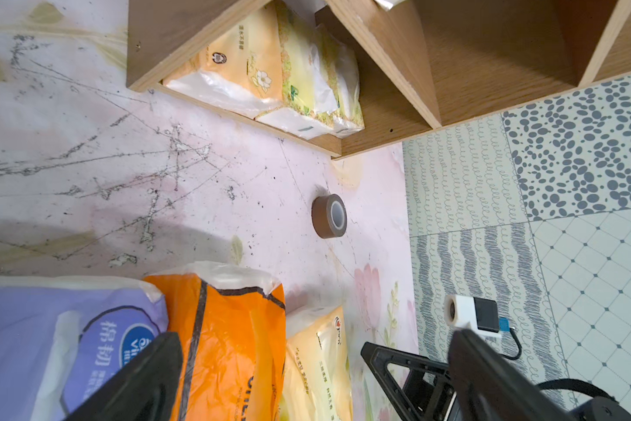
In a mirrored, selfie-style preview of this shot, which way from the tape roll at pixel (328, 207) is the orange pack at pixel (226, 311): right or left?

right

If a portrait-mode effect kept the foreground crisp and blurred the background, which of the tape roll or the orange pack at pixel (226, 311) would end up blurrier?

the tape roll

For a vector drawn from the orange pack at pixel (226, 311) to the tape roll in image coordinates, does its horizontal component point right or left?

right

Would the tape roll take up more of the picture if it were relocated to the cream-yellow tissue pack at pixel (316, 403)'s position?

yes

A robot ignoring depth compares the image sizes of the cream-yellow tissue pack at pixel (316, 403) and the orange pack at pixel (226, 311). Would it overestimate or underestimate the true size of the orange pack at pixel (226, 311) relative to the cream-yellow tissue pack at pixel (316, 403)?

overestimate

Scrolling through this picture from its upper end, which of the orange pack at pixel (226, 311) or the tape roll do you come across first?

the tape roll

